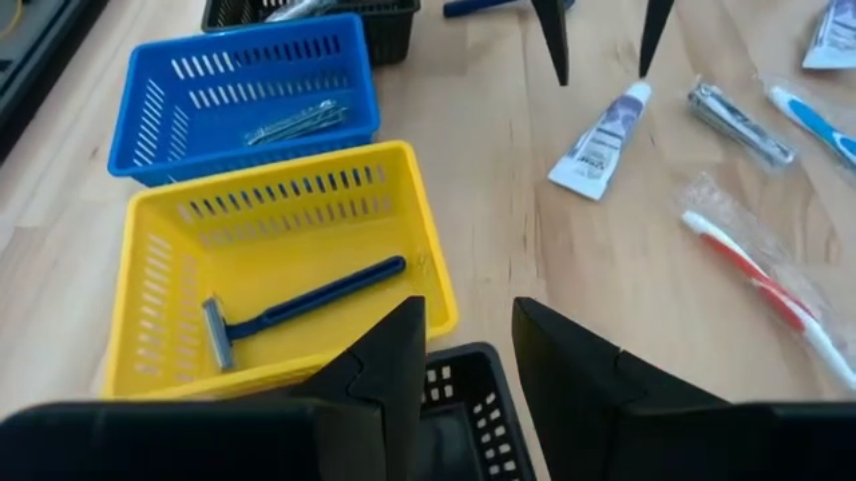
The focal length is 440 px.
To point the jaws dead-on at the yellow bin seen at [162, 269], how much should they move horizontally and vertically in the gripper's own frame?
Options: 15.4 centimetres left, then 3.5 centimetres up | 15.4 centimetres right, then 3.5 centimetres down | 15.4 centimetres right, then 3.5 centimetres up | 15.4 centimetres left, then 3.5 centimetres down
15.4 centimetres left, then 3.5 centimetres down

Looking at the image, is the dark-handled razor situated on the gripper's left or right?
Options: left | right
left

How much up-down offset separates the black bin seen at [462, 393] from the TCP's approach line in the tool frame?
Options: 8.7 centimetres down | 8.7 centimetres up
8.7 centimetres down

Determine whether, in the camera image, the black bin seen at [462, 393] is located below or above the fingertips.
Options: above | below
below

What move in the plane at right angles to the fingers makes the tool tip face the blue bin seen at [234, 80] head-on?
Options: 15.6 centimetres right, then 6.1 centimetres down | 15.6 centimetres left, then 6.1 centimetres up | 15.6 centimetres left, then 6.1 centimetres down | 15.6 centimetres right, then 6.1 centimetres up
15.6 centimetres left, then 6.1 centimetres up

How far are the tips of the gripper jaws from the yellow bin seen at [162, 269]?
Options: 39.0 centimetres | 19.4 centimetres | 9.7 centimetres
19.4 centimetres

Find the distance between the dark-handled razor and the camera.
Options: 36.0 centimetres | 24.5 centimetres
24.5 centimetres

